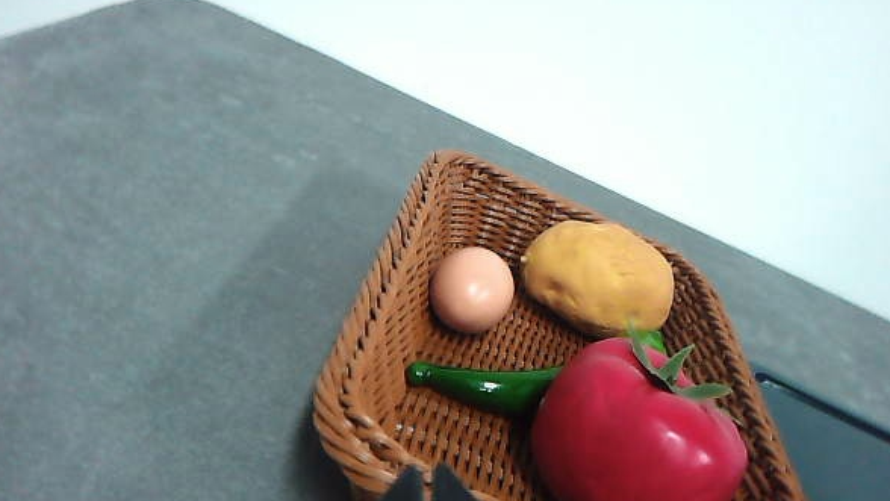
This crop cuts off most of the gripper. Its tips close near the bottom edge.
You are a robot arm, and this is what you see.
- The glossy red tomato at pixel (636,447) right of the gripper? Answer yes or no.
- yes
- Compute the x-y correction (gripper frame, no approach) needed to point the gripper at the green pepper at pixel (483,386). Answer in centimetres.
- 2.4 cm to the right and 6.6 cm down
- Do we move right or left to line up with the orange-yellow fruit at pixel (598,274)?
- right
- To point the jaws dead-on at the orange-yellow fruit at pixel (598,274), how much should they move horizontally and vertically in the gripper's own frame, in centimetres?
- 9.4 cm to the right and 3.9 cm down
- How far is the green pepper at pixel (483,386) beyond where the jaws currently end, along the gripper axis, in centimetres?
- 17.5 cm
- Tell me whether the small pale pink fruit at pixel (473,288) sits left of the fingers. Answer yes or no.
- no
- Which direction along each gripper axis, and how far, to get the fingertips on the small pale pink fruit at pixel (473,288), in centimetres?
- 2.2 cm to the right, 3.4 cm down and 22.0 cm forward
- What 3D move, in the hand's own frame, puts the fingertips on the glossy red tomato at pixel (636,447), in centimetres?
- 7.4 cm to the right, 5.9 cm down and 11.2 cm forward
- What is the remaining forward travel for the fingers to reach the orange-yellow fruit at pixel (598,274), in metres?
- 0.263 m
